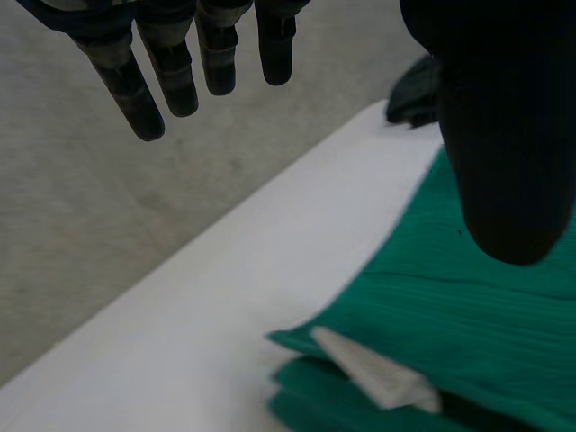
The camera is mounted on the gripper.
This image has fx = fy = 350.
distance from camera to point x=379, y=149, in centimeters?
57.2 centimeters
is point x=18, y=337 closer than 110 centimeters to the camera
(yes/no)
yes
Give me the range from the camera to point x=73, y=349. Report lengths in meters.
0.513 meters
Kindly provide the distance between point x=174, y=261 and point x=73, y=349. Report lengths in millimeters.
199 millimeters
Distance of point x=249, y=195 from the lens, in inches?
29.7 inches
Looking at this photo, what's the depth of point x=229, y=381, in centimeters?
27.9 centimeters
